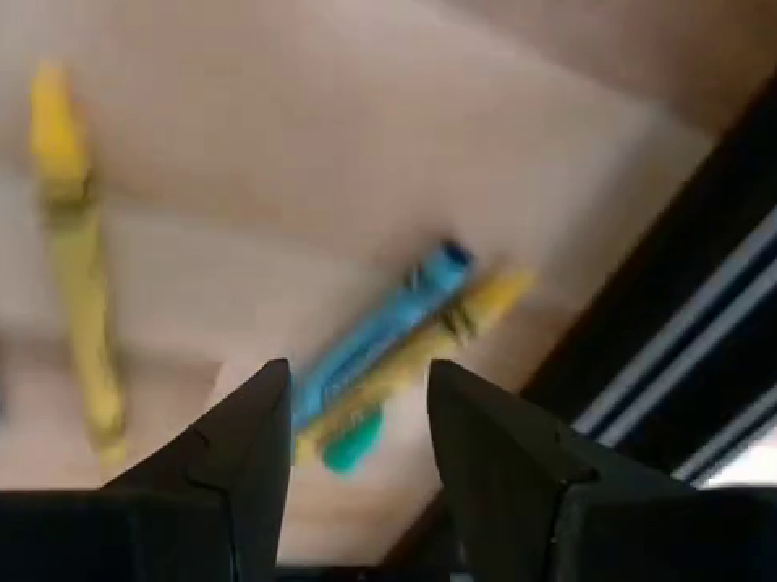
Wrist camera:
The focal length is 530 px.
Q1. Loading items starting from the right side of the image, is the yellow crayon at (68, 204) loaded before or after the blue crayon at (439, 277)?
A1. after

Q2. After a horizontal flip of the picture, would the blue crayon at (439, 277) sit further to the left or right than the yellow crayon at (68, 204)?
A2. left

